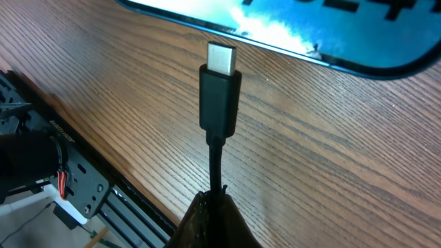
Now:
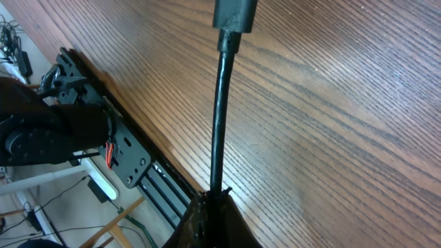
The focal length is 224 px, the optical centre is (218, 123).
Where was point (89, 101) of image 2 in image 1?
[33, 128]
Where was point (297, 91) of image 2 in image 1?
[251, 101]
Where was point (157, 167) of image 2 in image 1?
[117, 192]
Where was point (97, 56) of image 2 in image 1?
[41, 78]
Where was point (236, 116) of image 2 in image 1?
[194, 131]
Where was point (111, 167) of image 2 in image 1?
[66, 198]
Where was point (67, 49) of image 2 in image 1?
[5, 71]
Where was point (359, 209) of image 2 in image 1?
[320, 212]
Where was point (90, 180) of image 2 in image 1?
[56, 206]
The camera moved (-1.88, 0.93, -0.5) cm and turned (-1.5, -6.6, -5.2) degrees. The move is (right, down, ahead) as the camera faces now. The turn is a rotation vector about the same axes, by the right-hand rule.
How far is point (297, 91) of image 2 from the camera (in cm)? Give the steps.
Same point in image 1: (251, 101)
Lens distortion: small
With the camera's turn undone = (251, 101) rotated by (1.5, 6.6, 5.2) degrees = (280, 99)
Disparity in x = 280 - 297 = -17 px
Pixels from centre = 280 - 218 = 62 px
Depth = (focal length × move right - pixels from centre × move ahead) / disparity = (224 × (-1.88) - 62 × (-0.5)) / (-17) = (-421.12 - (-31)) / (-17) = -390.12 / (-17) = 22.9 cm
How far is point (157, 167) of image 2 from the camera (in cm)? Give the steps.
Same point in image 1: (117, 192)
Lens distortion: small
With the camera's turn undone = (117, 192) rotated by (1.5, 6.6, 5.2) degrees = (142, 175)
Disparity in x = 142 - 157 = -15 px
Pixels from centre = 142 - 218 = -76 px
Depth = (focal length × move right - pixels from centre × move ahead) / disparity = (224 × (-1.88) - (-76) × (-0.5)) / (-15) = (-421.12 - 38) / (-15) = -459.12 / (-15) = 30.6 cm
